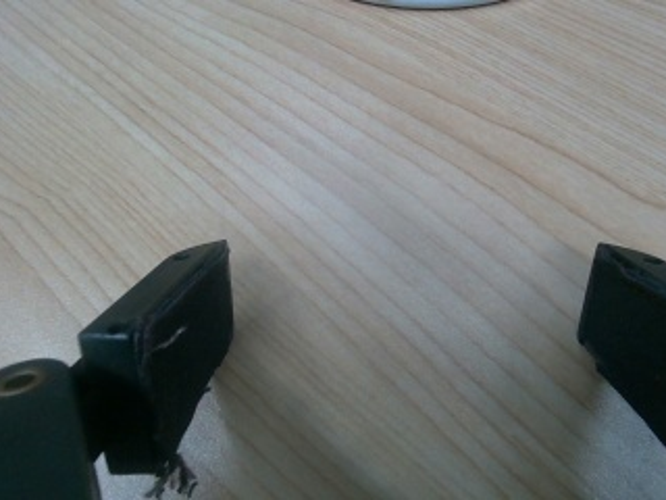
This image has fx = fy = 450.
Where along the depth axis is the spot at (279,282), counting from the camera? Roughly 10.8 centimeters.
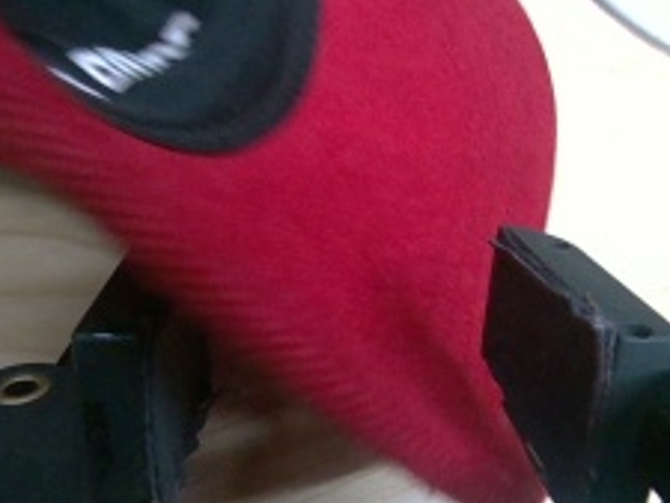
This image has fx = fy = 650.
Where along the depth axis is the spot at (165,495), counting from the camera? Roughly 7.8 centimeters.
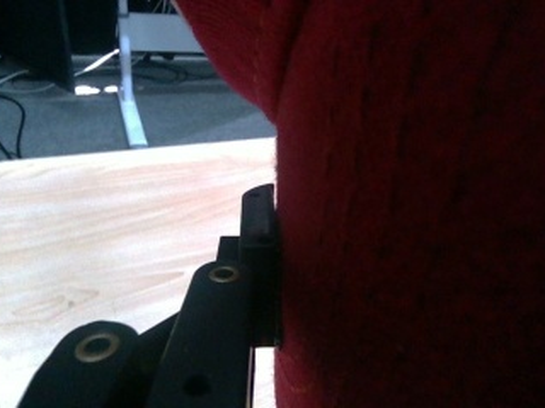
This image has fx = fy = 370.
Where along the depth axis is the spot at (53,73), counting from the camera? Roughly 143.4 centimeters.
